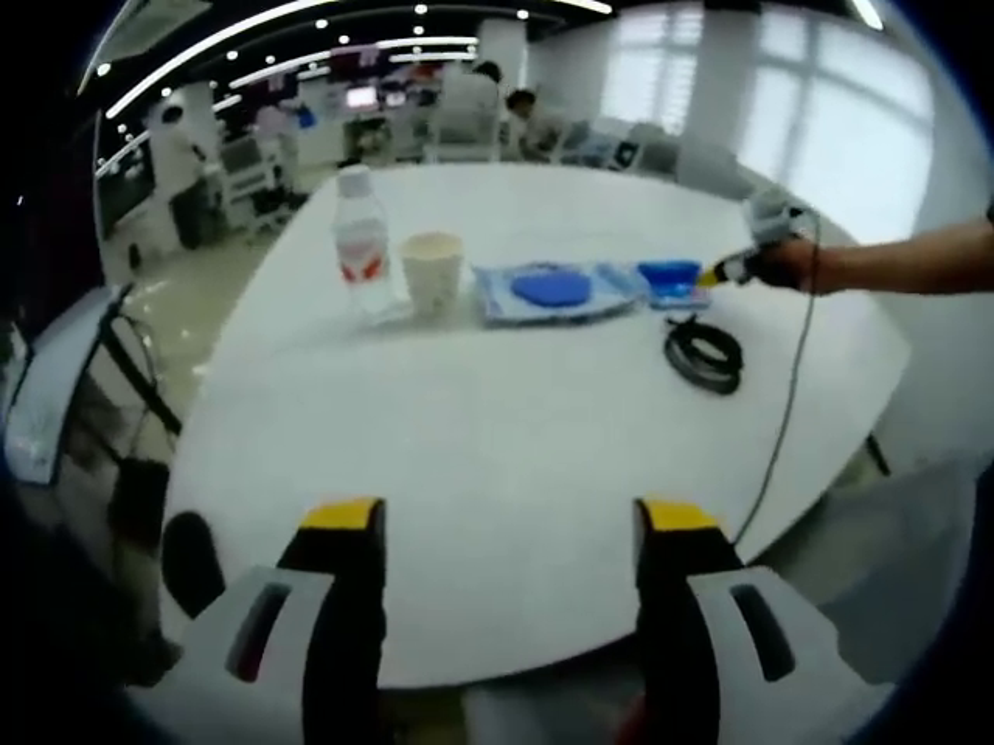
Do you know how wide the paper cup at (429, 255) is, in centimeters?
6
